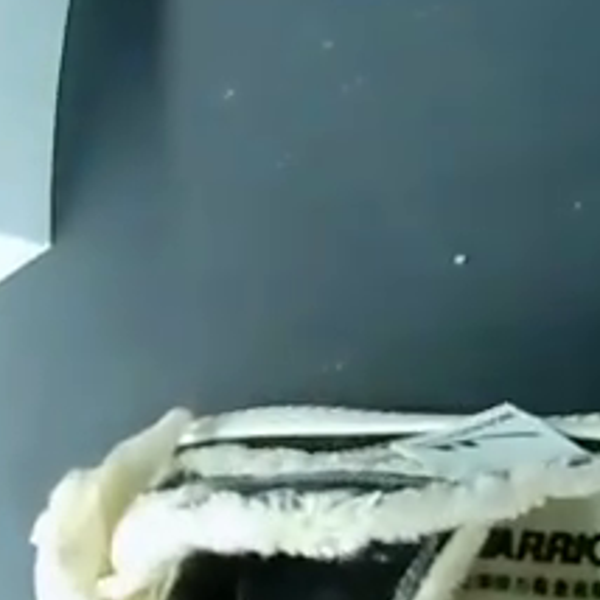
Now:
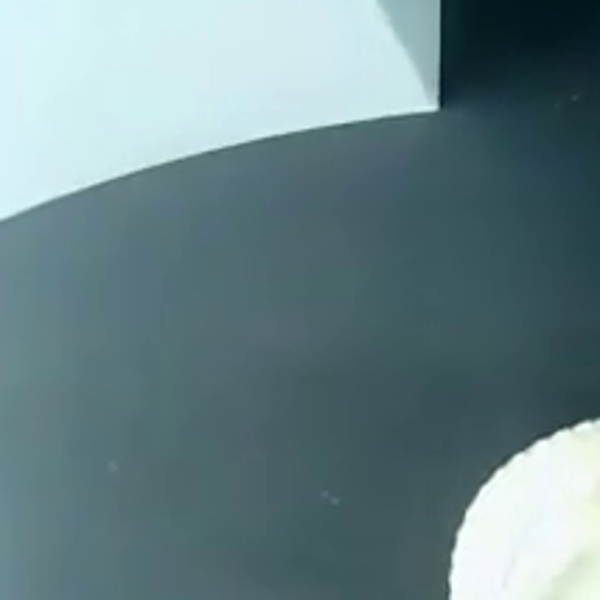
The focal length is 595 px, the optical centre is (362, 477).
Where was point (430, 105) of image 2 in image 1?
[46, 244]
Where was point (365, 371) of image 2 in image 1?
[41, 453]
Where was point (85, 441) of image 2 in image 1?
out of view
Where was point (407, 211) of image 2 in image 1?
[45, 330]
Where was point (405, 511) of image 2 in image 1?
hidden
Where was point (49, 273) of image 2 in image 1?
out of view
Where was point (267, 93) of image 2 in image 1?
out of view
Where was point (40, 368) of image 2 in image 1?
out of view
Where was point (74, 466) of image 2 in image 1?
out of view
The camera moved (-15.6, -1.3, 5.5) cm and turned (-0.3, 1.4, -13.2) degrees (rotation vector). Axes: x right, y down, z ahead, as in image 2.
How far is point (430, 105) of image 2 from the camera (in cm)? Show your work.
Same point in image 1: (46, 244)
Lens distortion: too large to triangulate
Depth by eye: about 18.9 cm
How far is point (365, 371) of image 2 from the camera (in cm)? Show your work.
Same point in image 1: (41, 453)
Lens distortion: too large to triangulate
Depth by eye: about 20.0 cm
